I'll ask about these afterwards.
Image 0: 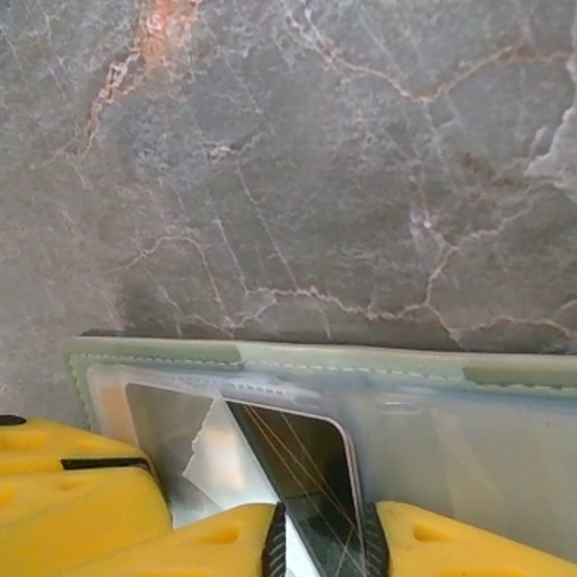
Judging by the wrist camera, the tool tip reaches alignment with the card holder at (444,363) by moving up.
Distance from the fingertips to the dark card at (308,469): 14 millimeters.
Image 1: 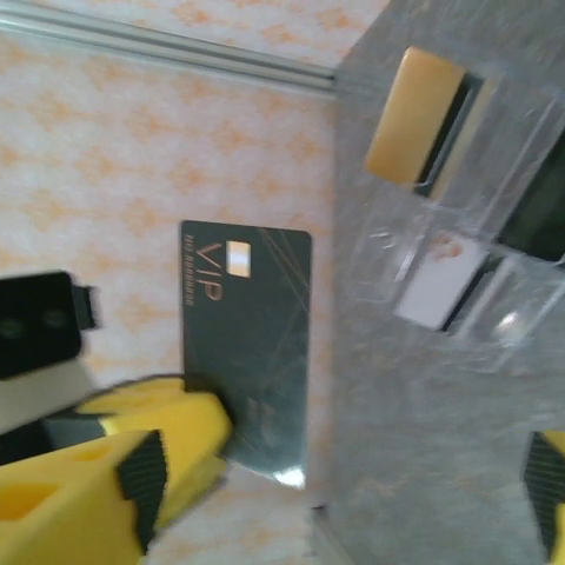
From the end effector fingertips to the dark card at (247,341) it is 69 millimeters.
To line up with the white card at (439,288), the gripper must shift right.
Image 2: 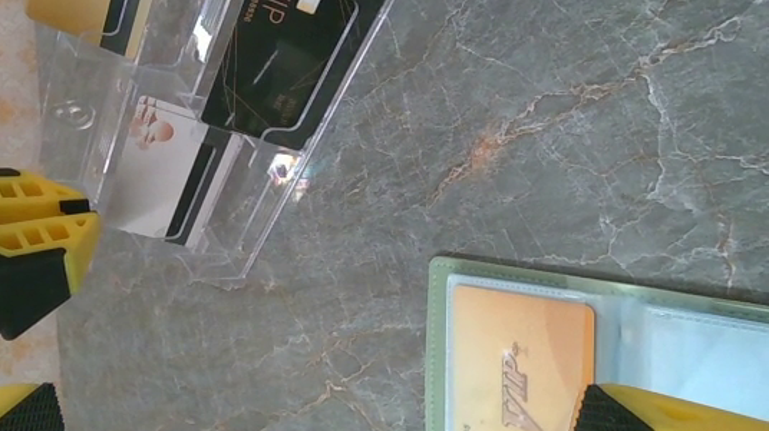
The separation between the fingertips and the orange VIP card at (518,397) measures 141 millimeters.
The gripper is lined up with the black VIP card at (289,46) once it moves 12 millimeters to the left and 24 millimeters up.
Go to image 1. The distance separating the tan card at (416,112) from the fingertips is 250 millimeters.
